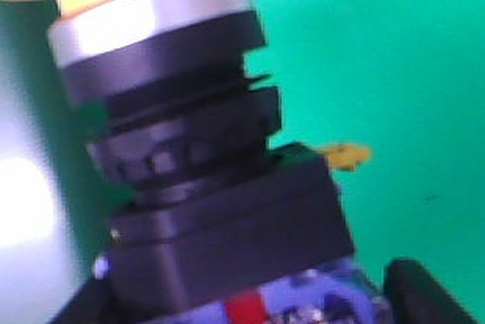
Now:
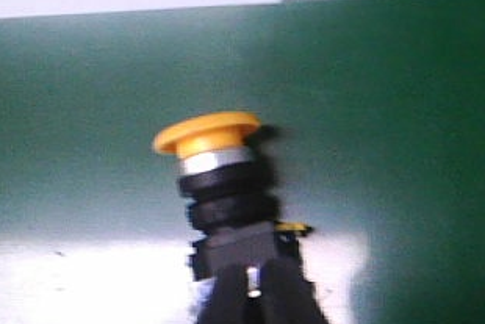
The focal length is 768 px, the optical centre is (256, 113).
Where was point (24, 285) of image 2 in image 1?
out of view
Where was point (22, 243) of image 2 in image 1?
out of view
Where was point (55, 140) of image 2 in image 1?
out of view
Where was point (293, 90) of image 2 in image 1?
out of view
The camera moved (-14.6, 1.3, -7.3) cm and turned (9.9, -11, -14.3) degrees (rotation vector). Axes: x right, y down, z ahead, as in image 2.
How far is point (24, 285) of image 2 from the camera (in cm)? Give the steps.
Match in image 1: out of view, so can't triangulate
Depth ≈ 28.8 cm
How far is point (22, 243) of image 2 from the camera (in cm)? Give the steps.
Match in image 1: out of view, so can't triangulate
Depth ≈ 29.2 cm
